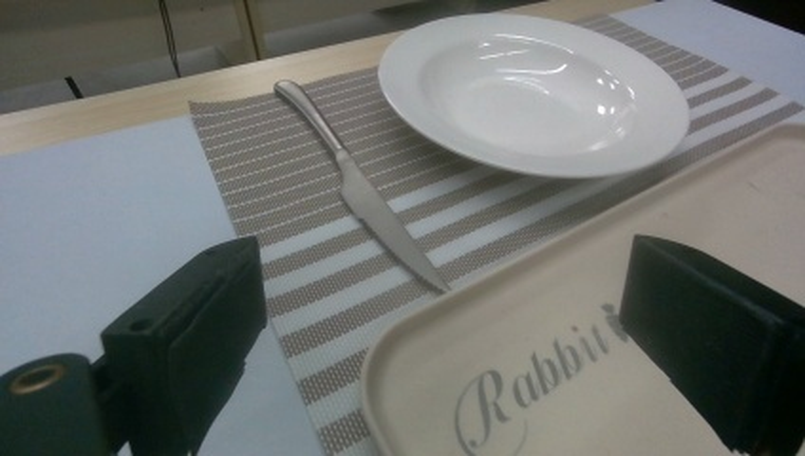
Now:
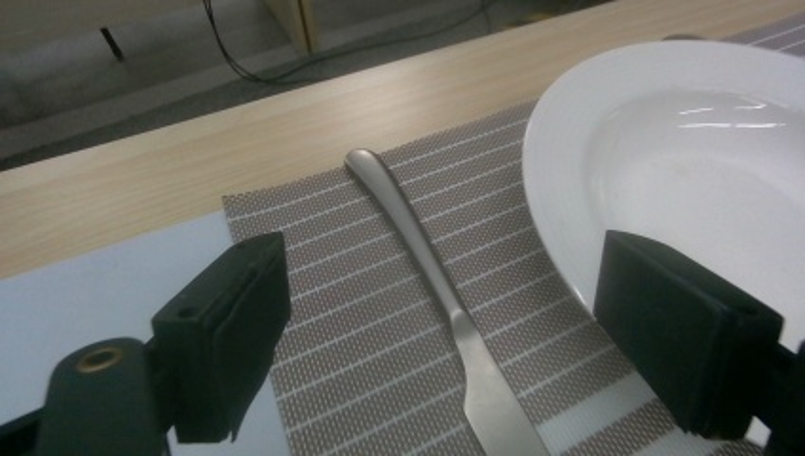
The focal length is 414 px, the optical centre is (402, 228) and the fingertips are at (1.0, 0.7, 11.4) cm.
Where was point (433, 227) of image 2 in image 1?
[331, 119]
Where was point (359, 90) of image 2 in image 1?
[288, 64]
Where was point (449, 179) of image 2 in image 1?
[344, 96]
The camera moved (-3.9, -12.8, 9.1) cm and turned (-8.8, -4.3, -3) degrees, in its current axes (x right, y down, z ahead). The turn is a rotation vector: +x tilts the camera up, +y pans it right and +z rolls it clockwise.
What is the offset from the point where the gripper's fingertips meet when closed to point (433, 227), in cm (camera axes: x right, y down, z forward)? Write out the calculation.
Same point in image 1: (331, 119)
Lens distortion: small
Corrected for the turn = (331, 119) rotated by (8.8, 4.3, 3) degrees = (367, 46)
Disparity in y = 46 - 227 = -181 px
Pixels from centre = 46 - 228 = -182 px
Depth = (focal length * move down - pixels from centre * move ahead) / disparity = (414 * (-12.8) - (-182) * 9.1) / (-181) = (-5299.2 - (-1656.2)) / (-181) = -3643 / (-181) = 20.1 cm
Right of the camera = (x - centre x) * depth / focal length = (433 - 402) * 20.1 / 414 = 1.5 cm
Down from the camera = (y - centre y) * depth / focal length = (227 - 228) * 20.1 / 414 = 0.0 cm
Offset = (right, down, depth) - fingertips = (1.5, 0.0, 20.1) - (1.0, 0.7, 11.4) = (0.5, -0.7, 8.7) cm
Is that point where the fingertips would close? no
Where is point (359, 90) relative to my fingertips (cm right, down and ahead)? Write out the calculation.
Same point in image 1: (288, 64)
Lens distortion: small
Corrected for the turn = (288, 64) rotated by (8.8, 4.3, 3) degrees = (324, -17)
Disparity in y = -17 - 90 = -107 px
Pixels from centre = -17 - 228 = -245 px
Depth = (focal length * move down - pixels from centre * move ahead) / disparity = (414 * (-12.8) - (-245) * 9.1) / (-107) = (-5299.2 - (-2229.5)) / (-107) = -3069.7 / (-107) = 28.7 cm
Right of the camera = (x - centre x) * depth / focal length = (359 - 402) * 28.7 / 414 = -3.0 cm
Down from the camera = (y - centre y) * depth / focal length = (90 - 228) * 28.7 / 414 = -9.6 cm
Offset = (right, down, depth) - fingertips = (-3.0, -9.6, 28.7) - (1.0, 0.7, 11.4) = (-4.0, -10.3, 17.3) cm
Is that point where the fingertips would close? no
